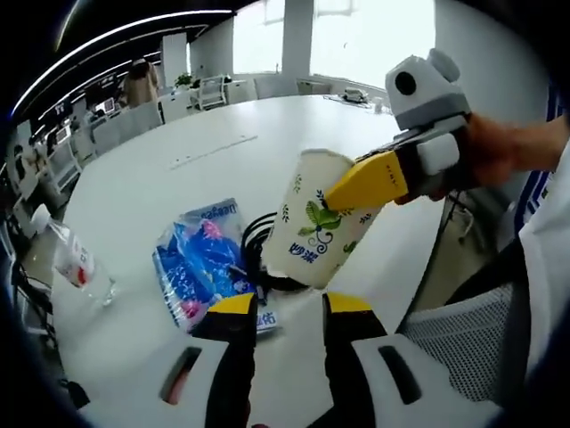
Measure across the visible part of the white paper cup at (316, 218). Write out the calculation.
True size ≈ 5.6 cm
Edge pixels: (282, 204), (362, 237)
Size in the image = sqrt((362 - 282)^2 + (237 - 204)^2) = 87 px
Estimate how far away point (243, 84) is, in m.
2.817
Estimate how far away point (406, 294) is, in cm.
21.0
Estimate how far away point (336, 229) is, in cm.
10.8
